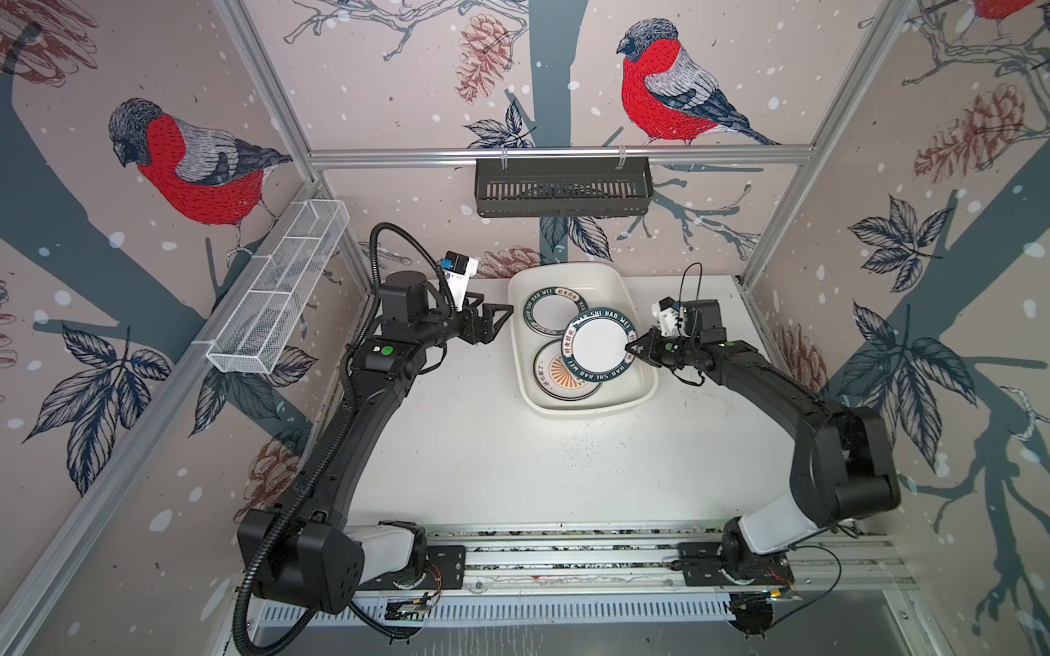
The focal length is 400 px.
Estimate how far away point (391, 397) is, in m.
0.51
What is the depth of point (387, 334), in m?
0.58
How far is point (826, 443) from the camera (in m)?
0.46
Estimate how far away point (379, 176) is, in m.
1.01
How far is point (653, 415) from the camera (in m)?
0.95
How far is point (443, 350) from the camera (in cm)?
68.0
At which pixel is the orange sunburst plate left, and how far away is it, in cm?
(554, 377), 99.7 cm
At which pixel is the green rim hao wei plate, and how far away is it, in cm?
(548, 309), 115.9 cm
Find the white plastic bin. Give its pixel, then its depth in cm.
(573, 325), 95.9 cm
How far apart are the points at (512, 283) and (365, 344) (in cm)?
61.1
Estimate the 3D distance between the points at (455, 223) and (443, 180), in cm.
13.4
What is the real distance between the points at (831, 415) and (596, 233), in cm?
79.0
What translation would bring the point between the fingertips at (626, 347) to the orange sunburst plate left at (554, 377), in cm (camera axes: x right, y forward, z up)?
-16.1, 9.6, -8.2
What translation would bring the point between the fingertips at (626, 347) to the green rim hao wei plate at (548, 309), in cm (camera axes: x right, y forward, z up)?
-17.1, 25.8, 9.1
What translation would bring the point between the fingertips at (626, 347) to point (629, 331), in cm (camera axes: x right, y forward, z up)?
0.7, 0.9, 3.7
